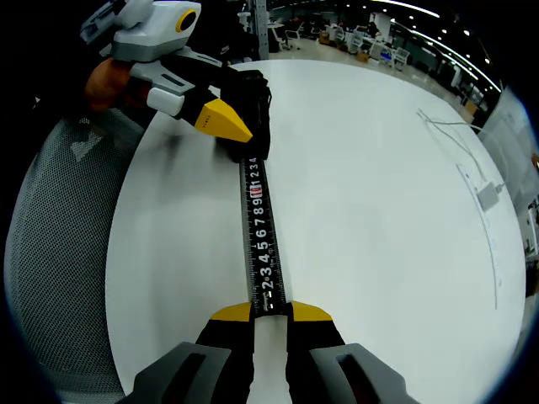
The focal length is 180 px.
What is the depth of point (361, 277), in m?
0.126
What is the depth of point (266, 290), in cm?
10.9
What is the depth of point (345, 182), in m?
0.163
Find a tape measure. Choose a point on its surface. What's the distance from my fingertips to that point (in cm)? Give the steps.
Where the fingertips would meet: pixel (276, 295), depth ≈ 12.5 cm
Tape measure: pixel (263, 263), depth ≈ 11.6 cm
Ahead = object depth − fingertip depth = 11.6 − 12.5 = -0.9 cm
Right of the fingertips ≈ -0.9 cm
Down from the fingertips ≈ -2.9 cm
Straight-line distance = √(ahead² + right² + down²) = √((-0.9)² + (-0.9)² + (-2.9)²) = 3.2 cm
